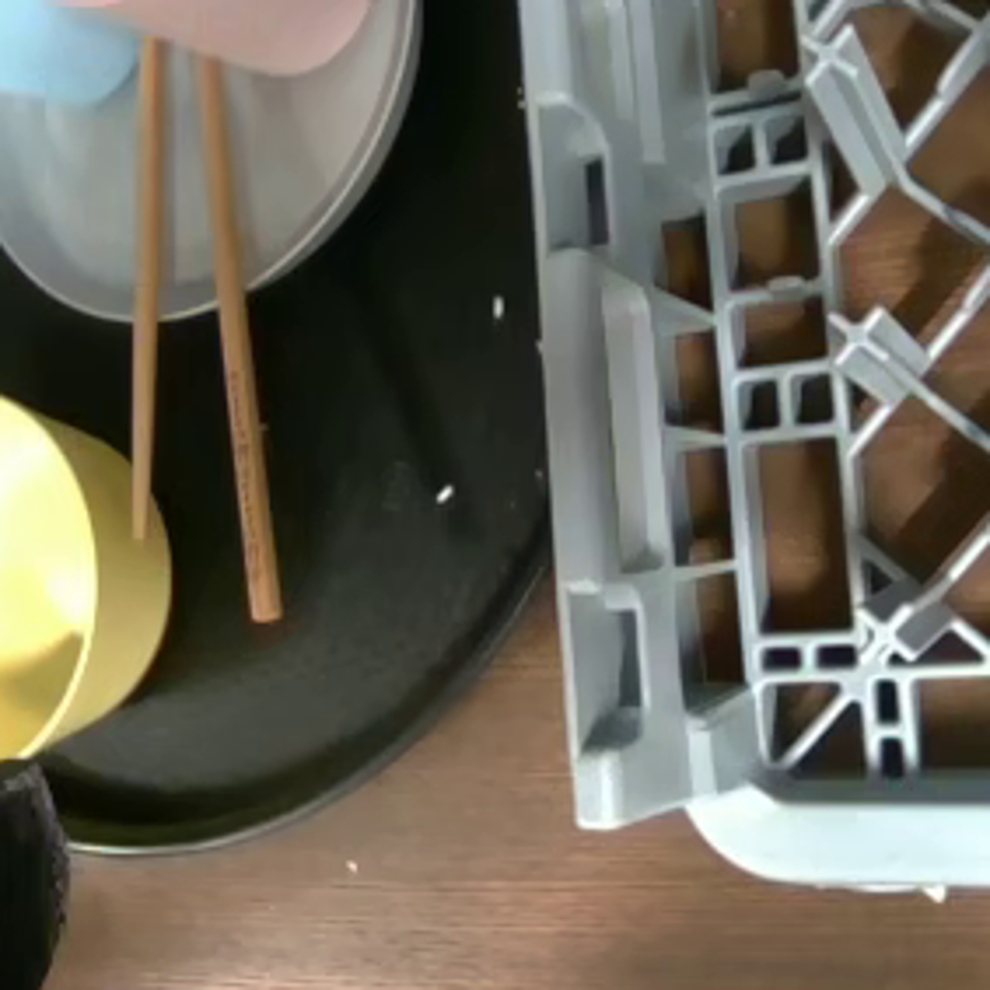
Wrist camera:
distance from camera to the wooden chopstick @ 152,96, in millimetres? About 365 mm from the camera.
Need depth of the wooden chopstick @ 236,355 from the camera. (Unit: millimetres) About 330 mm.
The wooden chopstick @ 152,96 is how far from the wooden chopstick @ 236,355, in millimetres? Looks like 100 mm.
